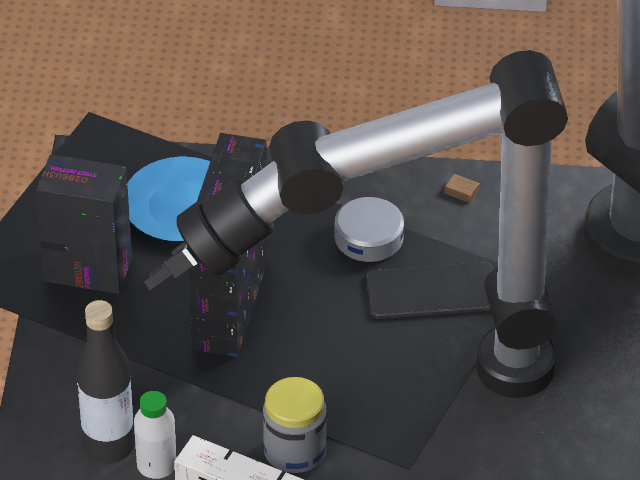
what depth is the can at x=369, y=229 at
Approx. 12.0 ft.
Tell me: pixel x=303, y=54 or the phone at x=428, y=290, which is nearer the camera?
The phone at x=428, y=290.
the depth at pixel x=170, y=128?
Approx. 16.3 ft.
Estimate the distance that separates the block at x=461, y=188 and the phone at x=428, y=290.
Approx. 0.6 ft.
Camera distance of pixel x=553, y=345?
Approx. 11.6 ft.
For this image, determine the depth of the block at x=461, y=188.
Approx. 12.3 ft.
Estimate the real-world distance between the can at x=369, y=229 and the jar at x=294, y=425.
Approx. 1.2 ft.
